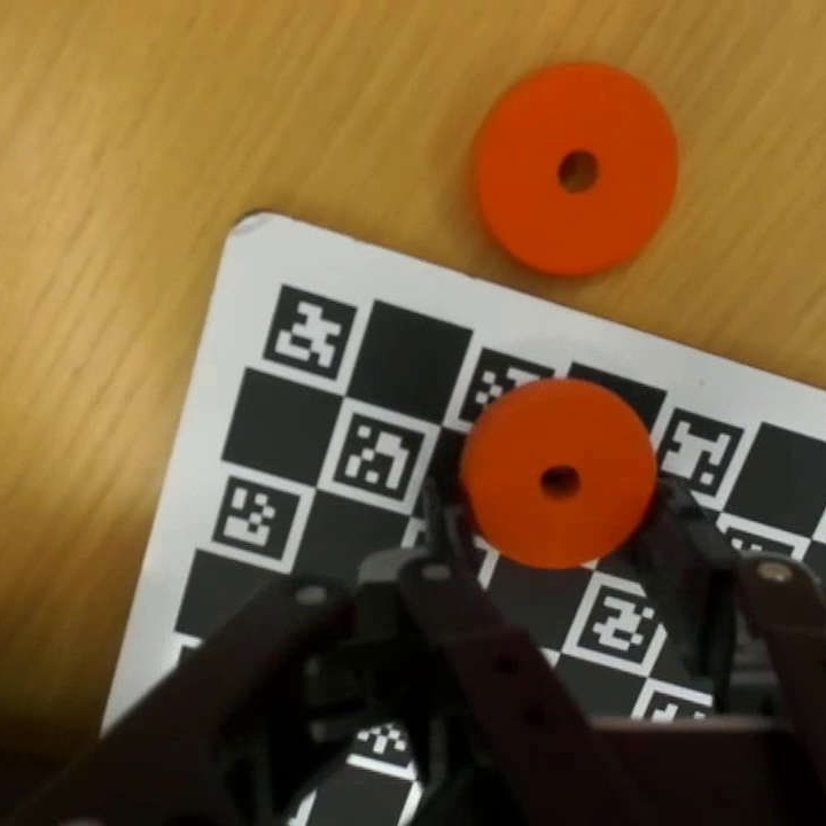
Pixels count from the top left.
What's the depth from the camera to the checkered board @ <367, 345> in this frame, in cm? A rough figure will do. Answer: approximately 16 cm
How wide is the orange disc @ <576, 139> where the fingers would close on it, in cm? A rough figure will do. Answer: approximately 4 cm
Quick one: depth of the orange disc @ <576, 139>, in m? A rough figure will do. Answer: approximately 0.15 m
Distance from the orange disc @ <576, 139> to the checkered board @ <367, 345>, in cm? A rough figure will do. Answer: approximately 5 cm
